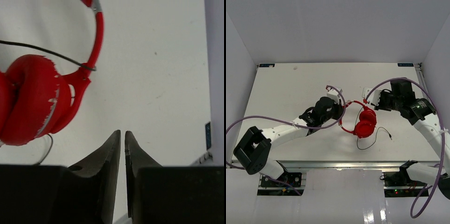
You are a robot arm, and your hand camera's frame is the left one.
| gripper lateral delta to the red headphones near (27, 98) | Left by 7.9 centimeters |
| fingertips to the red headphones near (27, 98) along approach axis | 2.4 centimeters |
